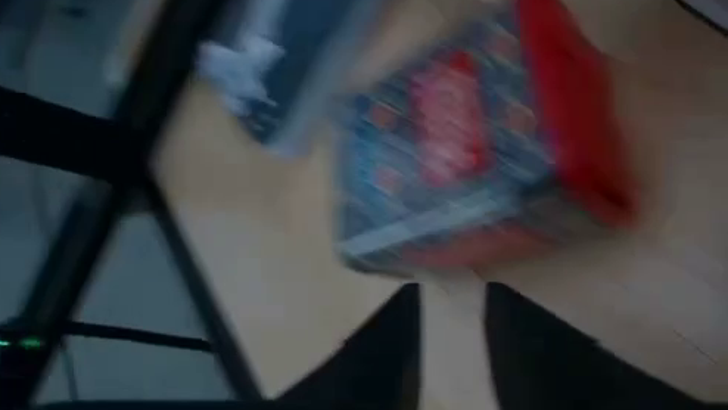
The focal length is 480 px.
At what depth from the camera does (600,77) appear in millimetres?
143

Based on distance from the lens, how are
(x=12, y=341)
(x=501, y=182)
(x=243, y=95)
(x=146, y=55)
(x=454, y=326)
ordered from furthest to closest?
(x=12, y=341), (x=146, y=55), (x=243, y=95), (x=454, y=326), (x=501, y=182)

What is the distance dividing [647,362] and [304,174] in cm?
18.0

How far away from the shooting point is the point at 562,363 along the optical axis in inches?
2.60

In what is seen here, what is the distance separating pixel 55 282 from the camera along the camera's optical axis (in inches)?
17.22

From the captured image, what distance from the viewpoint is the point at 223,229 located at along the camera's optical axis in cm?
29.9

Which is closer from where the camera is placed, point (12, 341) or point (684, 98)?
point (684, 98)

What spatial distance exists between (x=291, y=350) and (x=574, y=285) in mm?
141

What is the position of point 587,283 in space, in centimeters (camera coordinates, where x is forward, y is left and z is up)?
(14.3, -7.0, -2.5)

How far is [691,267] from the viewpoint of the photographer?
0.124 meters

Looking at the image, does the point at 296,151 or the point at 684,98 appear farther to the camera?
the point at 296,151

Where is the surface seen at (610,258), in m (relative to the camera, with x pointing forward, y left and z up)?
(0.140, -0.076, -0.016)

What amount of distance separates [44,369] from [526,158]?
490 mm

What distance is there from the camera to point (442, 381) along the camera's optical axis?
0.561ft

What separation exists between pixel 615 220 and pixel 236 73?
245 millimetres

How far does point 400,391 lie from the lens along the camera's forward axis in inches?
3.19

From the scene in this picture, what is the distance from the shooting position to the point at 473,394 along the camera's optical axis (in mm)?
161

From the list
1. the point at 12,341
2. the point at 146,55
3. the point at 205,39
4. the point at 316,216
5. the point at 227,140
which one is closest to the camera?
the point at 316,216

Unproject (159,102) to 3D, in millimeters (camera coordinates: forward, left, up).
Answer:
(377, 153, 77)

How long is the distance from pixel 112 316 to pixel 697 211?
15.67 inches

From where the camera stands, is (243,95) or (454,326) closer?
(454,326)

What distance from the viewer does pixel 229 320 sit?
27.4 centimetres

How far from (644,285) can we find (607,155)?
0.134 ft
